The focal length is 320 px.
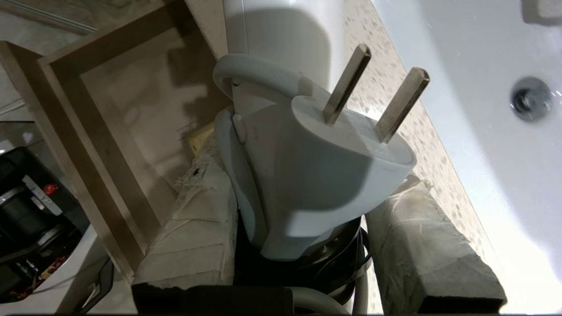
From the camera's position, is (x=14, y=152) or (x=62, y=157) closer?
(x=62, y=157)

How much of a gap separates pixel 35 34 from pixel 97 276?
684mm

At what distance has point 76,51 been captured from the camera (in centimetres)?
65.7

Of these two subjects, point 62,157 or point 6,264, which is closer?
point 62,157

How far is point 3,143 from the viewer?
2.521ft

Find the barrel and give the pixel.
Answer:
(285, 15)

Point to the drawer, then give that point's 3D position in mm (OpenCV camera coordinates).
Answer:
(114,120), at (-393, -89, 745)

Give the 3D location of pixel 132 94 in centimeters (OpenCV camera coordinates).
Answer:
(-34.9, -15.0, 74.1)

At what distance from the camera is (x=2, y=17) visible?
835 millimetres

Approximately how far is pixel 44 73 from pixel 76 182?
0.258m

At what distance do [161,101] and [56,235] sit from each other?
45.7cm

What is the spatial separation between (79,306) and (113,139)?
45.7 centimetres

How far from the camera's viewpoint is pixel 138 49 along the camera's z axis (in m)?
0.733

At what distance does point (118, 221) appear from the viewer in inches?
25.36

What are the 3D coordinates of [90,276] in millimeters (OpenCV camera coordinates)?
(-507, 315, 842)

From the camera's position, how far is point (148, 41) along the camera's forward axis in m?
0.732

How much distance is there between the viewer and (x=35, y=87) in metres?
0.593

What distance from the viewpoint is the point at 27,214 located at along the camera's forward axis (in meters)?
0.806

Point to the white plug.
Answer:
(330, 171)

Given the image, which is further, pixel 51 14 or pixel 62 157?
pixel 51 14
